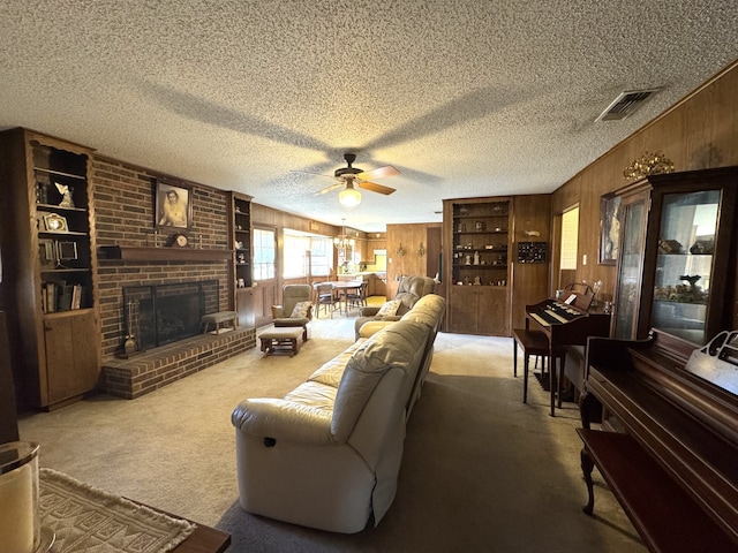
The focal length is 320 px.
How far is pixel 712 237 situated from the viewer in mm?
1665

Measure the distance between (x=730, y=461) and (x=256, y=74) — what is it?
267 cm

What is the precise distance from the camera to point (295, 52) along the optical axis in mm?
1622

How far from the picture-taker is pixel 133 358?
11.0 feet

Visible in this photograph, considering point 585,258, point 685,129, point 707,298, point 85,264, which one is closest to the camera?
point 707,298

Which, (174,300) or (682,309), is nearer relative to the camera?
(682,309)

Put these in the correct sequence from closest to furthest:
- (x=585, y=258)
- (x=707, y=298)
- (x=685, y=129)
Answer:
(x=707, y=298) → (x=685, y=129) → (x=585, y=258)

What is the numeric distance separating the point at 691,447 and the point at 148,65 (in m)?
2.97

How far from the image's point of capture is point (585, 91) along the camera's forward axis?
1988mm

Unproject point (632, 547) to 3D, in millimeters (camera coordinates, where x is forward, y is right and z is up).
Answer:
(1499, 1247, -1285)

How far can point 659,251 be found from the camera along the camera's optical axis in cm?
181

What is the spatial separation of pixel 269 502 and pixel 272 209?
228 inches

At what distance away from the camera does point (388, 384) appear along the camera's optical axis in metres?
1.44

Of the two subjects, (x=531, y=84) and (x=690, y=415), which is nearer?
(x=690, y=415)

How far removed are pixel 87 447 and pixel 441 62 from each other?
343 centimetres

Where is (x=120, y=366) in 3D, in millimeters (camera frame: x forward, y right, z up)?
(3129, -2454, -894)

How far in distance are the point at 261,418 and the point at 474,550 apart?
118 cm

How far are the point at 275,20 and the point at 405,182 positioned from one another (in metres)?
3.05

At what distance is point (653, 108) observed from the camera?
221 centimetres

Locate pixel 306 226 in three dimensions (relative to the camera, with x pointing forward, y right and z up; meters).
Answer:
(8.00, -1.59, 1.27)

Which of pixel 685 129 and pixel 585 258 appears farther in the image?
pixel 585 258

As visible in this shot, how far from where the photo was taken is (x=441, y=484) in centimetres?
191

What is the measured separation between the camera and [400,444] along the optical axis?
1.77 m
